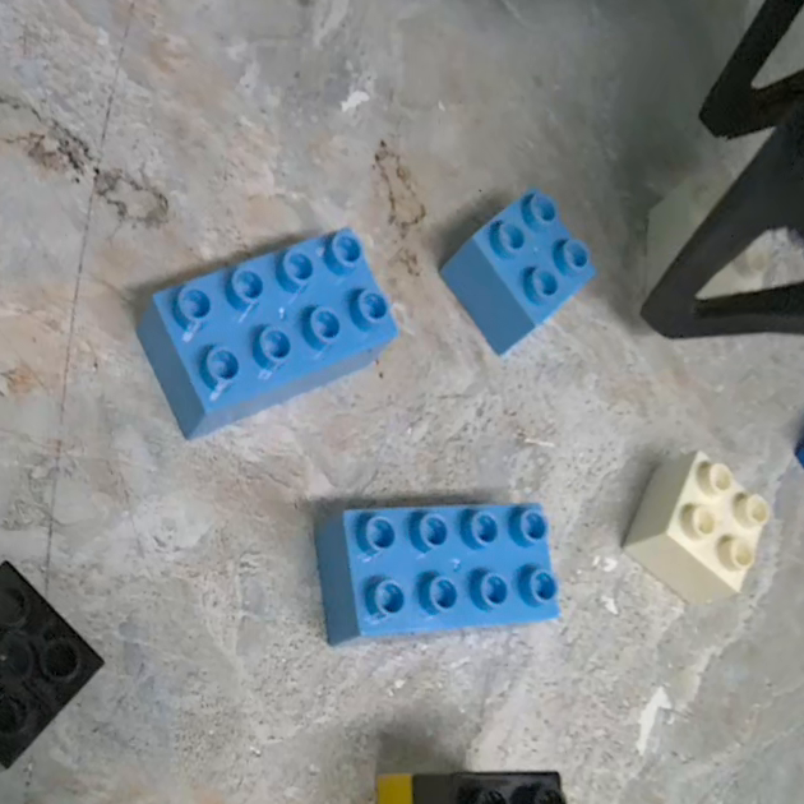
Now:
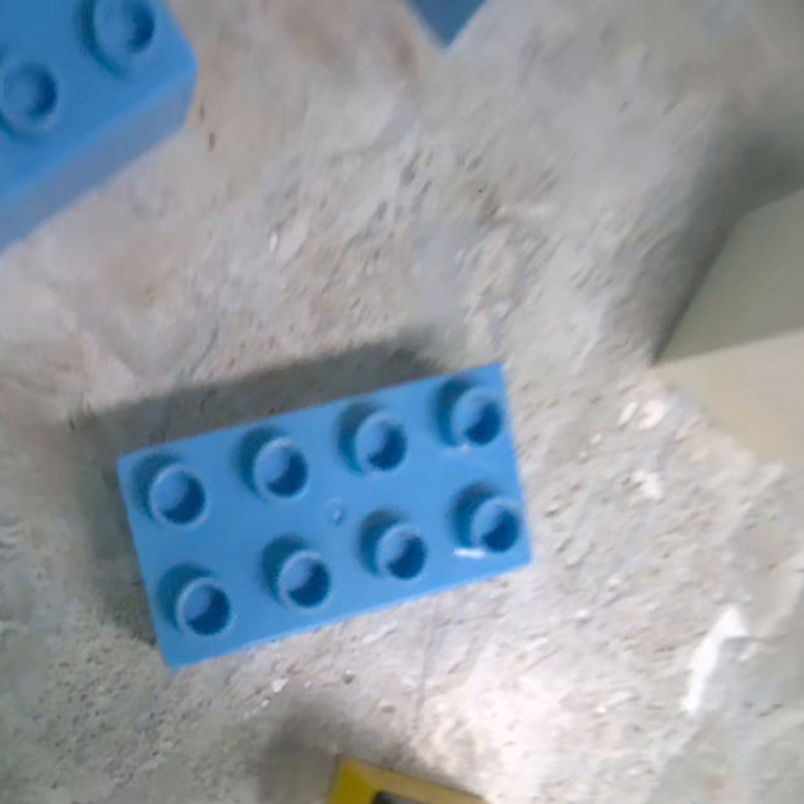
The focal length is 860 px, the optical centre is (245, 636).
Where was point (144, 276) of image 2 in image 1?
[341, 434]
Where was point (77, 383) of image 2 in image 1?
[300, 483]
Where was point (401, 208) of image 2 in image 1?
[475, 428]
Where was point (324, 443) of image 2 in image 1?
[453, 523]
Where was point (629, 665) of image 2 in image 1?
[604, 713]
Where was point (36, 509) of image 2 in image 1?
[270, 548]
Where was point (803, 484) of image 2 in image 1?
[695, 621]
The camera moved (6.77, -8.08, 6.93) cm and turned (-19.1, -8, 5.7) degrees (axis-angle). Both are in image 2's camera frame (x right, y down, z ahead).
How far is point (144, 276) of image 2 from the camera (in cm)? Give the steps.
In image 1: (341, 434)
Lens distortion: small, but non-square pixels can throw off triangulation
Estimated depth ≈ 14.3 cm
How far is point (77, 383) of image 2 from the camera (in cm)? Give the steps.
In image 1: (300, 483)
Lens distortion: small, but non-square pixels can throw off triangulation
Estimated depth ≈ 14.4 cm
